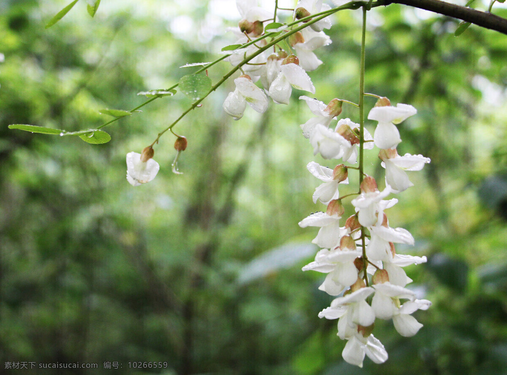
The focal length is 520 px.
> To grasp the single white flower on stem located at (400, 167), what opening width is needed? I need it in cm.
1.8 cm
> How wide is the white flower located at (372, 203) from the gripper's point of view? I need it in cm.
1.6 cm
> Need the hanging flower cluster located at (366, 228)'s length.
A) 18.8 cm
B) 11.0 cm
B)
> Please compute the straight-line distance between the white petal located at (392, 113) and the single white flower on stem located at (400, 167).
A) 12.4 cm
B) 2.9 cm
C) 5.9 cm
B)
